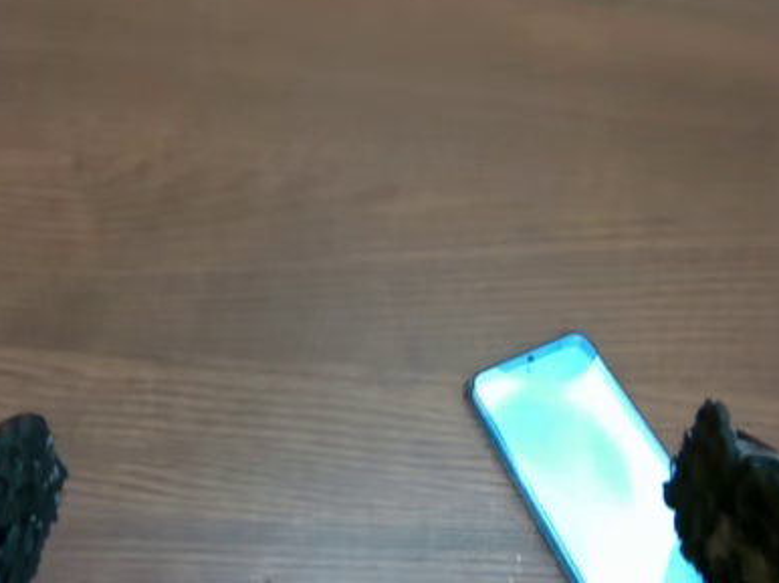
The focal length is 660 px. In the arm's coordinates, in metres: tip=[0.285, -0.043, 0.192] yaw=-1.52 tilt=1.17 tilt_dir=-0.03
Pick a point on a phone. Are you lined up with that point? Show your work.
Phone: at (586, 458)
Spot straight below the gripper: below the picture
Gap right in the picture ≈ 0.136 m
Gap up in the picture ≈ 0.079 m
Picture right, in the arm's axes = (cos(yaw), sin(yaw)) = (cos(-1.52), sin(-1.52)) = (0.051, -0.999)
Picture up, in the arm's axes = (-sin(yaw), cos(yaw)) = (0.999, 0.051)
Move = gap right · picture right + gap up · picture up = 0.136 · (0.051, -0.999) + 0.079 · (0.999, 0.051) = (0.086, -0.132) m
Target = tip + move = (0.285, -0.043) + (0.086, -0.132) = (0.371, -0.175) m
Distance to move = √(0.086² + (-0.132)²) = 0.158 m
Lined up (within 0.02 m)? 0.158 ≥ 0.02, so no
